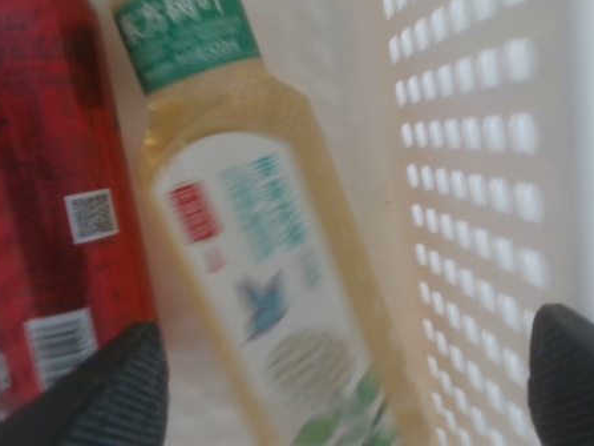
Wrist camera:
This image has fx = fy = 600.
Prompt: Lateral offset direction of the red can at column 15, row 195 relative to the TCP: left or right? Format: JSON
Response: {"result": "left"}

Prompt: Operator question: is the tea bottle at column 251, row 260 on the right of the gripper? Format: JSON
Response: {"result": false}

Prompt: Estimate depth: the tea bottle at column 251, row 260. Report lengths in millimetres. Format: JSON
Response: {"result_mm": 176}

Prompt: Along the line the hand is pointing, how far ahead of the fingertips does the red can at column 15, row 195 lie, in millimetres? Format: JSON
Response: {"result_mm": 69}

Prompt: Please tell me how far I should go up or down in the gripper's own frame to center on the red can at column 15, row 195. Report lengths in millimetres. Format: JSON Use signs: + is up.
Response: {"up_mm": 11}

